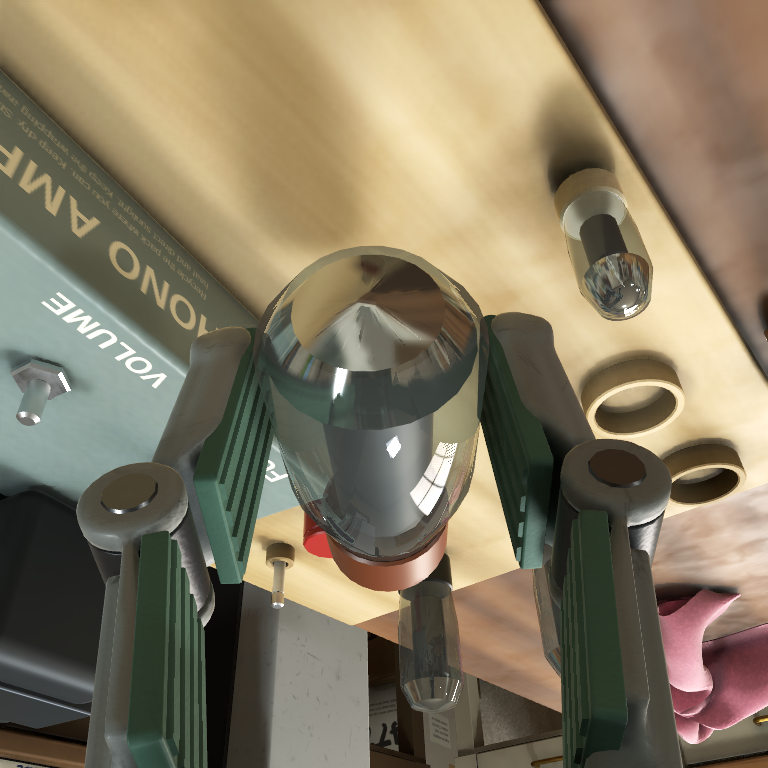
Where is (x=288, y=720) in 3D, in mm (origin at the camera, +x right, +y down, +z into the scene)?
(-114, 403, 862)

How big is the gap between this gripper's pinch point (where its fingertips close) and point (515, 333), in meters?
0.03

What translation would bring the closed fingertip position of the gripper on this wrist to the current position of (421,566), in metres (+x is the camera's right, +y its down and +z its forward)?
(0.012, 0.042, 0.052)

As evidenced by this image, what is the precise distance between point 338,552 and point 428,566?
2.5 centimetres

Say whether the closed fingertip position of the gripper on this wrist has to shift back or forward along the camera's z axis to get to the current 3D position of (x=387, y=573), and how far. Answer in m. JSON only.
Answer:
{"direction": "forward", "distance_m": 0.048}

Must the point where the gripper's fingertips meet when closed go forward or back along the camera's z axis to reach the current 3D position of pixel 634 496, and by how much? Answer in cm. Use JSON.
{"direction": "back", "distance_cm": 4.0}

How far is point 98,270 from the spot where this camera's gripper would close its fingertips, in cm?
9.3

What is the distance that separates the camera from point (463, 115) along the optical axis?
194 millimetres

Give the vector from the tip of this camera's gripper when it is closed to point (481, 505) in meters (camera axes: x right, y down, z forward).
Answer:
(0.050, 0.055, 0.220)

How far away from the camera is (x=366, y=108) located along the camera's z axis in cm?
19.1

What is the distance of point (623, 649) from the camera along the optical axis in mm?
79

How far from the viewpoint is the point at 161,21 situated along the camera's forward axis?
17.2cm

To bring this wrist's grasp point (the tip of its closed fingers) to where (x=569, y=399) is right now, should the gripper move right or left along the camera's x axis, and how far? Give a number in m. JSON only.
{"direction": "right", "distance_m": 0.032}

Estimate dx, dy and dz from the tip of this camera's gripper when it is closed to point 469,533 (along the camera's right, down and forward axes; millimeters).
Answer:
(47, 73, 242)

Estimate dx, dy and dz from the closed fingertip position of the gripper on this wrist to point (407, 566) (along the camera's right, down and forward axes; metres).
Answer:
(0.008, 0.041, 0.047)

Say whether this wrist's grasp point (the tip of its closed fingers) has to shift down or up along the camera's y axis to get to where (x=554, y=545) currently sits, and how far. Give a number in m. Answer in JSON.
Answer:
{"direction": "down", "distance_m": 0.019}

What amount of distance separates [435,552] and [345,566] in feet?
0.08

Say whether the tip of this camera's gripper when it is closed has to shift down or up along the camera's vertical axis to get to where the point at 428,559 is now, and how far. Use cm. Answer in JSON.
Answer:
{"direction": "down", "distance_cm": 4.1}

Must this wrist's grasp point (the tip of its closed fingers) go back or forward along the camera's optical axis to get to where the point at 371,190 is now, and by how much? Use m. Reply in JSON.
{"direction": "forward", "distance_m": 0.075}
